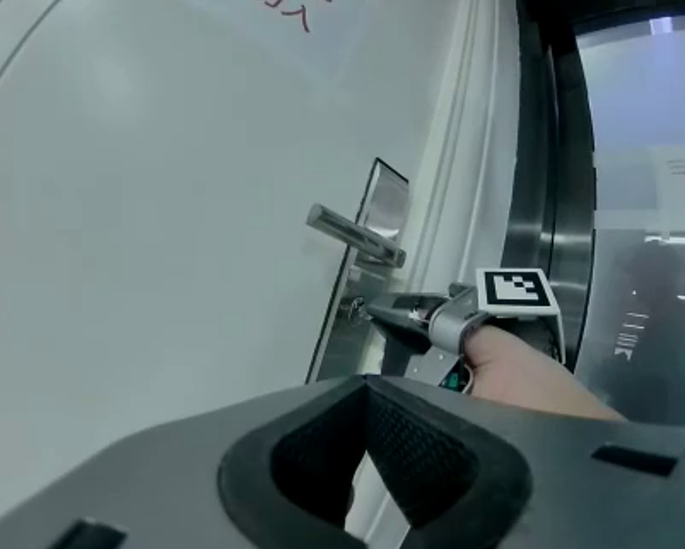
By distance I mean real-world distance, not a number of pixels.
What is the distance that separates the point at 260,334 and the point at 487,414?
0.240 m

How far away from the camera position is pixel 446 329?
0.197 m

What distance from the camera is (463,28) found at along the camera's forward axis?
0.383 m

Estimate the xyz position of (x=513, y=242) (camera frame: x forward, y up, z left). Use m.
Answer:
(0.499, 0.067, -0.377)

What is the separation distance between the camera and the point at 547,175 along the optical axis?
0.469m

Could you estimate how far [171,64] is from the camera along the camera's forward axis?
180mm

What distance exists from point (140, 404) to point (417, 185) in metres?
0.442

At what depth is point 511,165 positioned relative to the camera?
0.515m

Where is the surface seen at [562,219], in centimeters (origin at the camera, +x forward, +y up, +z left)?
(50.5, 12.8, -54.6)

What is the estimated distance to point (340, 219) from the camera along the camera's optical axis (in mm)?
239

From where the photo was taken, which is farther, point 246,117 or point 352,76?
point 352,76

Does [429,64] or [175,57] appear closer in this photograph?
[175,57]

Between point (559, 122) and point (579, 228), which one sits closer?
point (579, 228)

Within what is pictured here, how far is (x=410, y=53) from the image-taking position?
341 millimetres

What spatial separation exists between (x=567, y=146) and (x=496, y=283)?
0.675 metres

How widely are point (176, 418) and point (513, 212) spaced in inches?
27.29

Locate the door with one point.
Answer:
(115, 212)

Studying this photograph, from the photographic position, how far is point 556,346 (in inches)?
6.89
